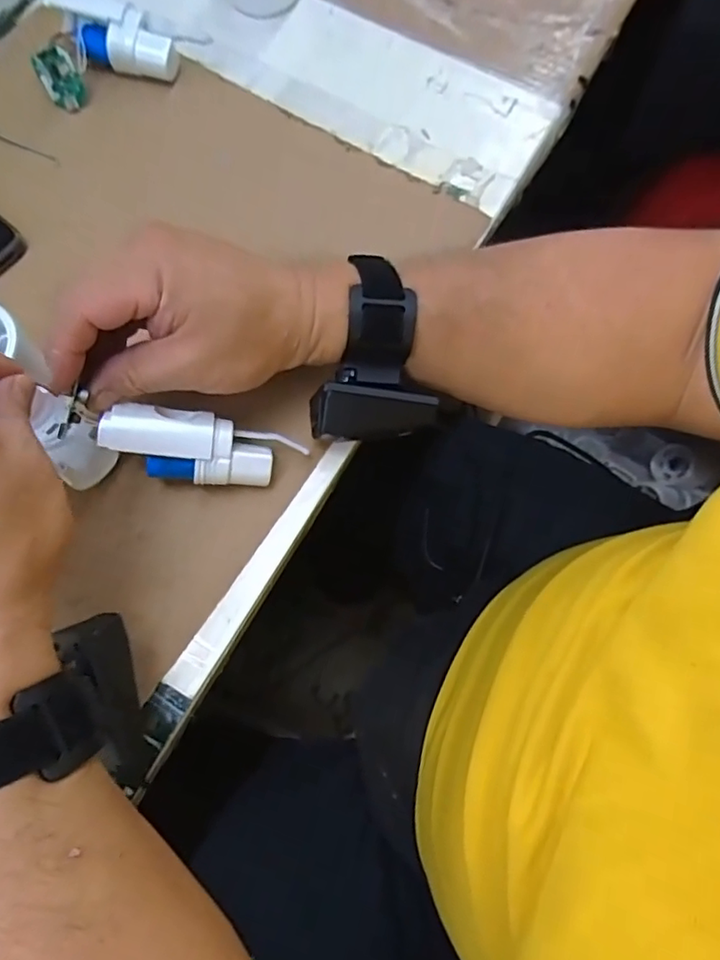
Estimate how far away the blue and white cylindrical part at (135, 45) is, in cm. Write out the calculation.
Endpoints: (77, 35), (179, 57)
Real span ≈ 7.4 cm
Span in the image = √((179 − 77)² + (57 − 35)²) = 104 px
Focal length ≈ 570 px
Depth = focal length × real span / span in the image = 570 × 7.4 / 104 = 40.6 cm
